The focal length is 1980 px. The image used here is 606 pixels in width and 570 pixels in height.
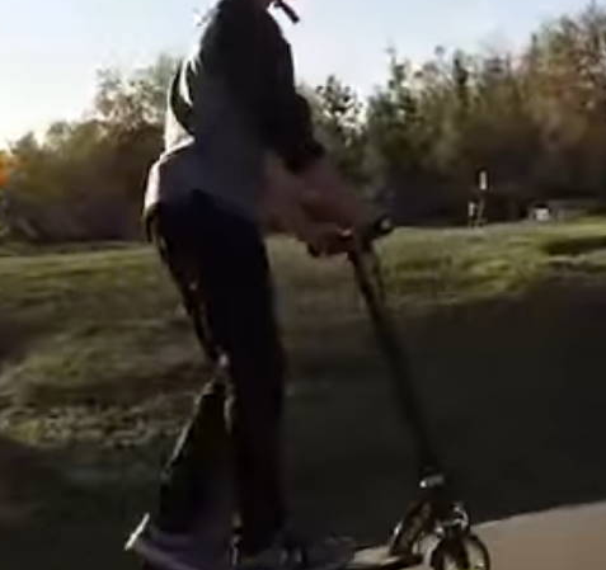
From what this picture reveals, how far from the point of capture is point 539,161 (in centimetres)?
2549

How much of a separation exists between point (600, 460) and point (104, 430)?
72.6 inches

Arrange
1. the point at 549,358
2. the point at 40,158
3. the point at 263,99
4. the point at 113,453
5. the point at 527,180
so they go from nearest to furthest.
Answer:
1. the point at 263,99
2. the point at 113,453
3. the point at 549,358
4. the point at 40,158
5. the point at 527,180

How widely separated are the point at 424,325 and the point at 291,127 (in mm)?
5111

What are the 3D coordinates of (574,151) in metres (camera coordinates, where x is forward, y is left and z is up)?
(26.33, -3.61, 1.77)

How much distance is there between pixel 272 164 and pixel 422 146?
63.0ft

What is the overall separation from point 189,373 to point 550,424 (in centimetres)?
159

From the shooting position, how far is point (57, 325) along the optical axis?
9665 mm

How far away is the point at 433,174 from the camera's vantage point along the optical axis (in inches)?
918

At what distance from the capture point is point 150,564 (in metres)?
4.77

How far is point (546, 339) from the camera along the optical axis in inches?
376

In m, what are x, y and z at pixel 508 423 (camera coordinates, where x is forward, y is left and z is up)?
(7.76, -0.81, -0.54)

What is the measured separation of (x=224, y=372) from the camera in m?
4.70

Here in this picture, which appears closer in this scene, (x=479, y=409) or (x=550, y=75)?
(x=479, y=409)

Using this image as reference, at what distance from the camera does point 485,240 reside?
1425cm

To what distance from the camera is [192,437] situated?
4.83 m

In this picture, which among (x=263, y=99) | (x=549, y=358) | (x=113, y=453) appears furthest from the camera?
(x=549, y=358)

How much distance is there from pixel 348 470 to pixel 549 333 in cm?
294

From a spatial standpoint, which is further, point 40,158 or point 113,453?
point 40,158

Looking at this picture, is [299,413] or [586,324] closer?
[299,413]

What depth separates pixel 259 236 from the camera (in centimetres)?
478

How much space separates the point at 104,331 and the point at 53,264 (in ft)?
11.2

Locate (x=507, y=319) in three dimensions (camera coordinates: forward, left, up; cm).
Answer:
(1001, -103, -17)
